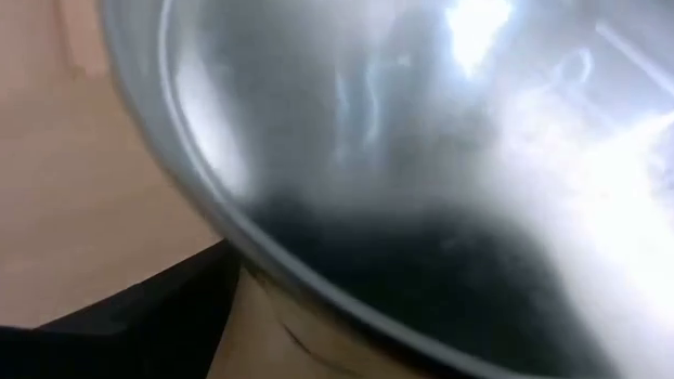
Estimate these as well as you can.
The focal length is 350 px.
Can you tell how far pixel <303, 177> is from the camera?
(1) 19.5 cm (2) 13.1 cm
=> (2)
I want to know how far pixel <139, 297> is from the camera.
(1) 6.7 cm (2) 10.0 cm
=> (1)
What is the Euclidean distance between pixel <10, 198> and pixel <303, 177>?
(1) 38.2 cm (2) 19.5 cm (3) 5.1 cm (4) 9.9 cm
=> (4)
